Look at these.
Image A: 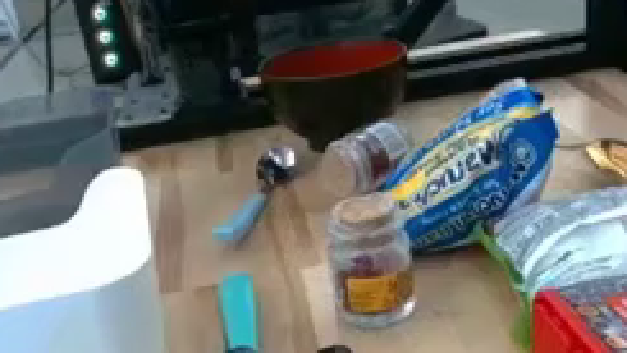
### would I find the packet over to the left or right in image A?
Right

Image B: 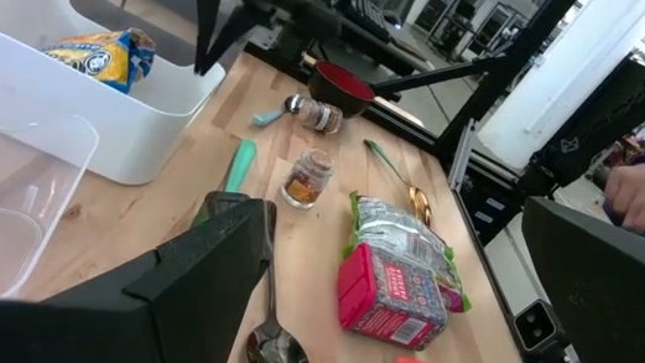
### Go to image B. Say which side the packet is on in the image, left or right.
Left

